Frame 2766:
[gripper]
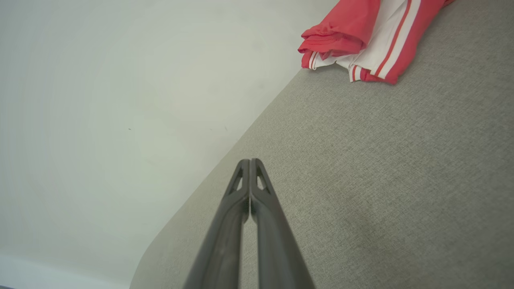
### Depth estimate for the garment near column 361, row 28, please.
22.2 centimeters.

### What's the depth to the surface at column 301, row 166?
25.5 centimeters.

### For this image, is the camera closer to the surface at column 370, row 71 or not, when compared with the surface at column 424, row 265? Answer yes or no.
No.

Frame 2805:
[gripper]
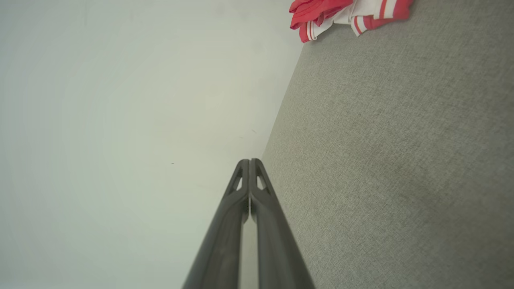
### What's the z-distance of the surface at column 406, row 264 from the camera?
13.6 centimeters.

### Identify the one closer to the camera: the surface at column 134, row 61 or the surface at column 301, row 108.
The surface at column 301, row 108.

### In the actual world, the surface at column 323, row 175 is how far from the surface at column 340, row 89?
10.9 centimeters.

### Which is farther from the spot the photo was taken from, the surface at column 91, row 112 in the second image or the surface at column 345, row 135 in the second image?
The surface at column 91, row 112 in the second image.

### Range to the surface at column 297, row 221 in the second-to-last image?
21.5 centimeters.

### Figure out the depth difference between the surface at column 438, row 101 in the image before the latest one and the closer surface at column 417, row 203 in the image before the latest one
2.4 centimeters.

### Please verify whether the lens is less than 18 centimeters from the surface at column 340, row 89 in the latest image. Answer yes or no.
No.

